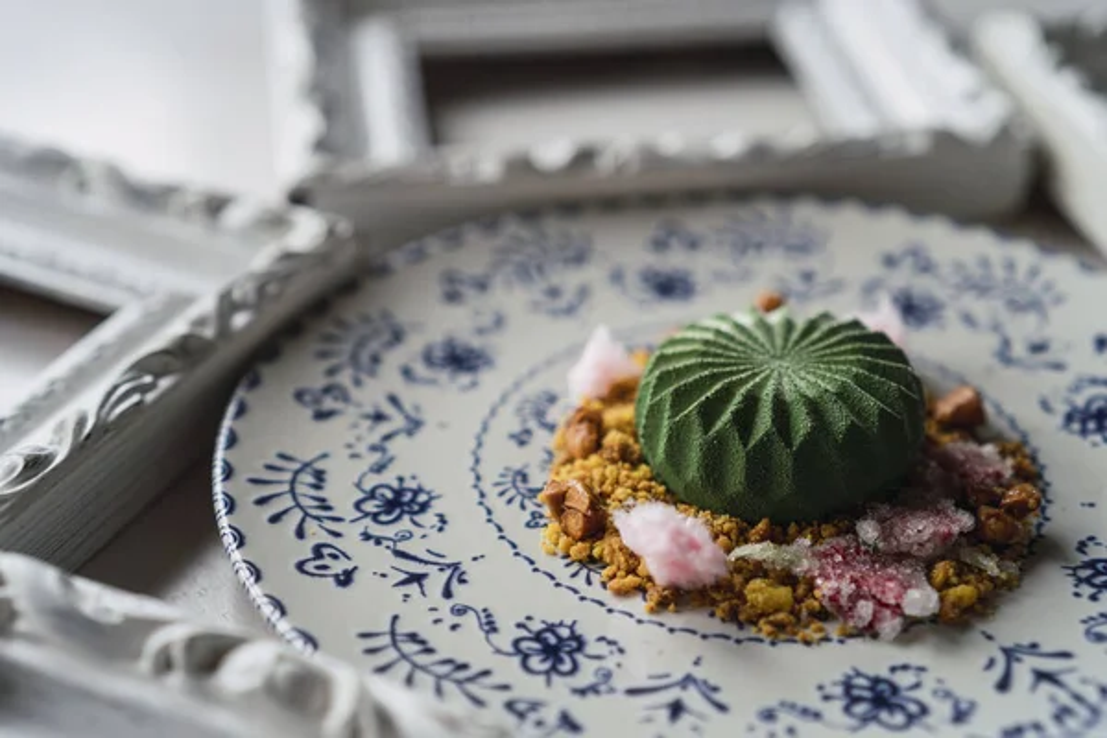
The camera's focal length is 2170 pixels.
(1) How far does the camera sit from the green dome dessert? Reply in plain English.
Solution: 52.3 centimeters, roughly.
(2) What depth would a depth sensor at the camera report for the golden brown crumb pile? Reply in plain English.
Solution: Depth: 50.0 centimeters.
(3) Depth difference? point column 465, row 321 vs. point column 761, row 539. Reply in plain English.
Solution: Depth difference is 9.7 centimeters.
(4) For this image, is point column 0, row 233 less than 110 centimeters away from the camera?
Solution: yes
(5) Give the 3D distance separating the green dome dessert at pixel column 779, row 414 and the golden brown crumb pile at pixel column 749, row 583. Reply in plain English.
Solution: About 4.6 centimeters.
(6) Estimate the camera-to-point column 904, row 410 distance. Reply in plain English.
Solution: About 52.7 centimeters from the camera.
